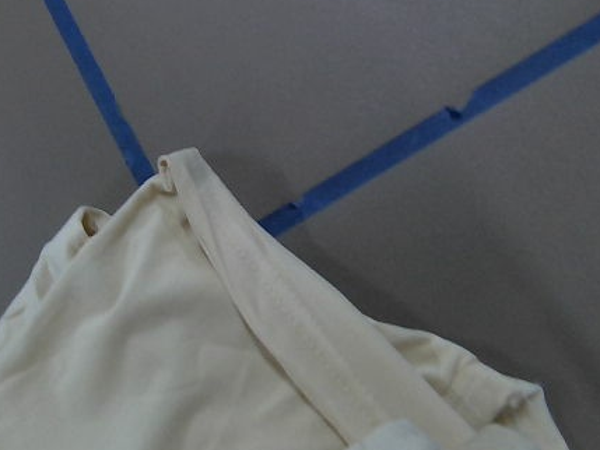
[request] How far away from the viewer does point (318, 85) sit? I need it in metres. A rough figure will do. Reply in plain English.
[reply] Its depth is about 0.28 m.
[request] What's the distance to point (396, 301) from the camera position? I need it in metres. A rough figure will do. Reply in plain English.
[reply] It's about 0.26 m away.
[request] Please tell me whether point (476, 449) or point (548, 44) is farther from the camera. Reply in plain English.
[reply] Point (548, 44), I'd say.
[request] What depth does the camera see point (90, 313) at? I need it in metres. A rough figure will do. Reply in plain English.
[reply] That's 0.28 m.
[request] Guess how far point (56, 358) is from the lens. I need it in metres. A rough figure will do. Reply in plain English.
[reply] Depth: 0.28 m.
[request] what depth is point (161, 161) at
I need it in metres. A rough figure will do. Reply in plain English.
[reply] I'd estimate 0.28 m.
